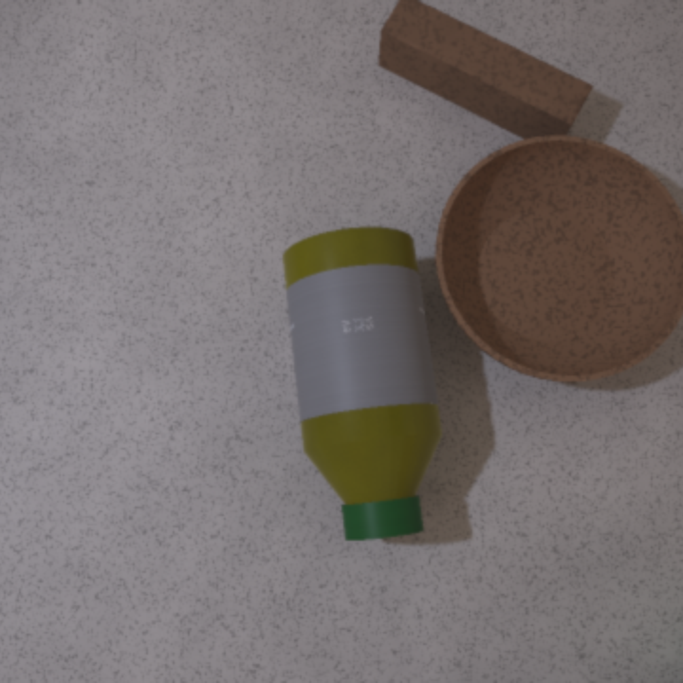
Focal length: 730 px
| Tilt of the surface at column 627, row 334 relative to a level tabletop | 49 deg |
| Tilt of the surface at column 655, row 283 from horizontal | 51 deg |
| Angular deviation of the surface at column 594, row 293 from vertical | 90 deg |
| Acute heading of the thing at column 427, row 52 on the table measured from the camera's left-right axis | 29 deg |
